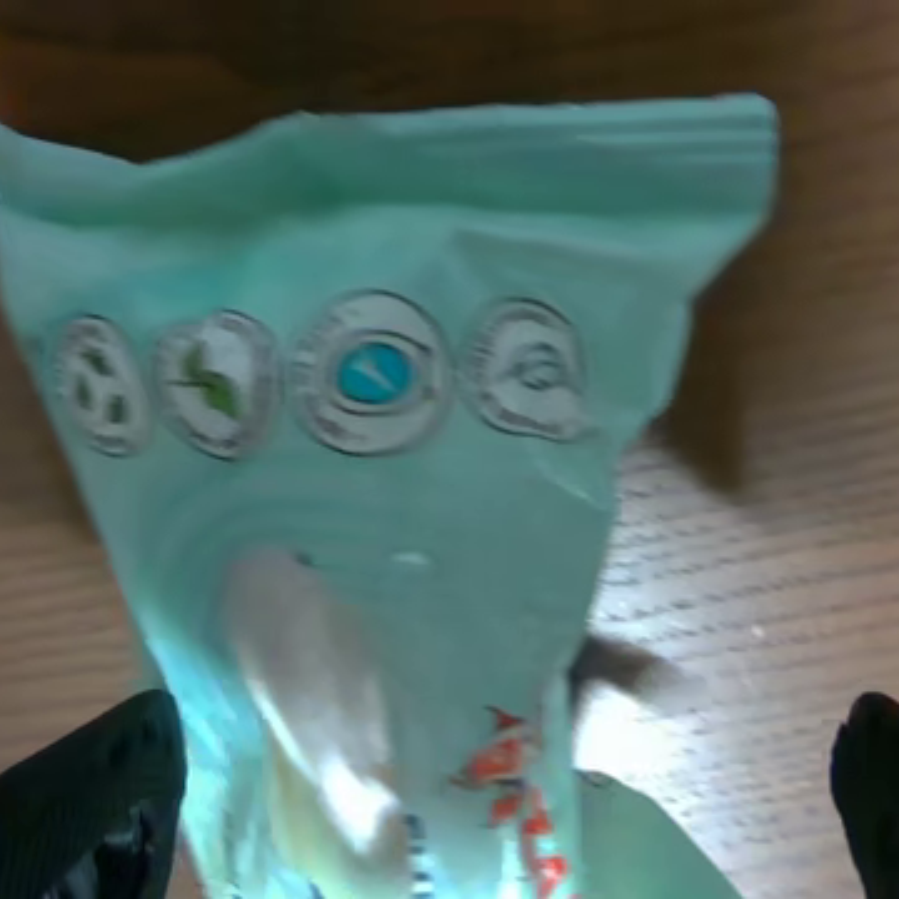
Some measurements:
**Question:** In the wrist camera's image, what's the vertical gap between the teal packet and the gripper's pointing direction? A rough figure will do. Write numbers in words.
**Answer:** Five centimetres up

